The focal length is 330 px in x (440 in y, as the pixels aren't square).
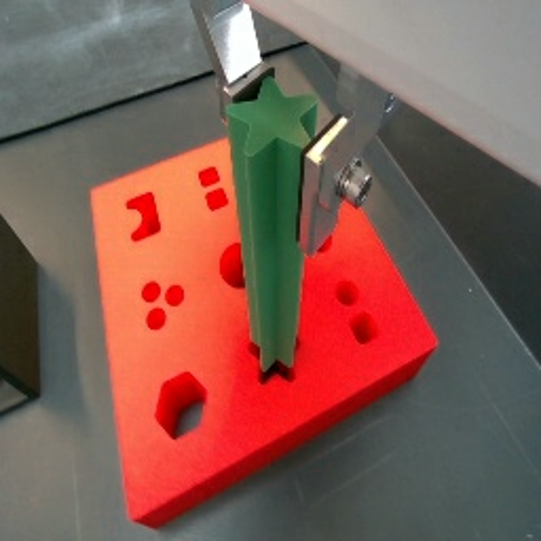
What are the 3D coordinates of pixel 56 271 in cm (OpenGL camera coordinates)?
(-21.4, -0.1, -33.6)

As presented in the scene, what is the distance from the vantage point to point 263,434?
217 millimetres

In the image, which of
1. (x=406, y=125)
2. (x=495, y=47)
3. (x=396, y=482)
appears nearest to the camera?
(x=495, y=47)

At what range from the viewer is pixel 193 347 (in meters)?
0.24

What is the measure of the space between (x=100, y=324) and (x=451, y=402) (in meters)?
0.32

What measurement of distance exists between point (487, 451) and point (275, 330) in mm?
190

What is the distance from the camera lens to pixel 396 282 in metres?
0.27

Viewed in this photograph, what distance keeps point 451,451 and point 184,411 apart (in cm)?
21.3

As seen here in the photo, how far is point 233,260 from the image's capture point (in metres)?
0.29

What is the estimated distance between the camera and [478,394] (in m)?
0.27

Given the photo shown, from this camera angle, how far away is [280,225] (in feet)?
0.48

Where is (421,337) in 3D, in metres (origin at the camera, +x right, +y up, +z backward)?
(0.117, -0.037, -0.244)

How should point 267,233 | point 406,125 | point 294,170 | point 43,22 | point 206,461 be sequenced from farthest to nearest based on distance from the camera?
point 43,22
point 406,125
point 206,461
point 267,233
point 294,170

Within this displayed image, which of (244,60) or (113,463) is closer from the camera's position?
(244,60)

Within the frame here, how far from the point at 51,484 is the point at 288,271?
23.2 centimetres

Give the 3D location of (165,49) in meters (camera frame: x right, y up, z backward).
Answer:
(-0.138, 0.232, -0.457)

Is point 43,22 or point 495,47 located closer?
point 495,47

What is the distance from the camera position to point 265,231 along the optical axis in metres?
0.14

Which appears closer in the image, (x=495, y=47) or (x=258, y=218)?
(x=495, y=47)

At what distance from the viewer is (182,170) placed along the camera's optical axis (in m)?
0.33

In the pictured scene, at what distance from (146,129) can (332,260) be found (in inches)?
11.49

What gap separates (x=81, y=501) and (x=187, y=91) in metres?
0.39

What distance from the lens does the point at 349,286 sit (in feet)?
0.89
